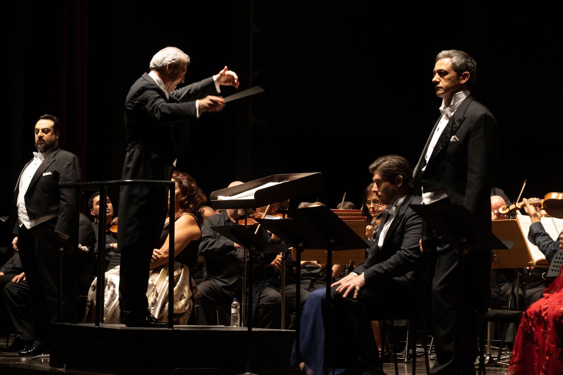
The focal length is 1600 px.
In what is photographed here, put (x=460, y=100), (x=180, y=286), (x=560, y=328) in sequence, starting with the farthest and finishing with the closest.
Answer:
(x=180, y=286) > (x=460, y=100) > (x=560, y=328)

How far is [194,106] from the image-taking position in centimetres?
738

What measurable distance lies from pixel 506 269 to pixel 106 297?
3.80 meters

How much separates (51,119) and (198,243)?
1266 millimetres

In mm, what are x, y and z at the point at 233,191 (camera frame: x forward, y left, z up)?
(7889, 236, -22)

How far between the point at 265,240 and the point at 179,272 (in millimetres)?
2552

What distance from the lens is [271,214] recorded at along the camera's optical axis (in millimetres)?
11492

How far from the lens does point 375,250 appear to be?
7.67 metres

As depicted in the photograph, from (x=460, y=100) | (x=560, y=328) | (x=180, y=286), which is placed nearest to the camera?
(x=560, y=328)

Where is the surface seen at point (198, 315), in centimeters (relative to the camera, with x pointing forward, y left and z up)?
(1145, 60, -92)

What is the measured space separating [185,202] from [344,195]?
171 inches

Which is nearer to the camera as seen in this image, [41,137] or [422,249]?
[422,249]

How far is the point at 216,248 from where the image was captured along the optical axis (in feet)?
36.6

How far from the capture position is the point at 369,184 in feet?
42.6

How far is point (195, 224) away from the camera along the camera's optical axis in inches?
403

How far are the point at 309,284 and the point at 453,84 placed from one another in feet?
16.1

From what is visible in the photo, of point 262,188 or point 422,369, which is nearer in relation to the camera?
point 262,188

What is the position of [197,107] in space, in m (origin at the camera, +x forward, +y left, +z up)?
(7.36, 0.39, 0.37)

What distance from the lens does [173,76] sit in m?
8.13

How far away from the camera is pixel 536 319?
19.9 feet

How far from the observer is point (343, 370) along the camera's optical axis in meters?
7.22

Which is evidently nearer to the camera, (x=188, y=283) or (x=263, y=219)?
(x=263, y=219)

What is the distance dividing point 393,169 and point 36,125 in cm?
347
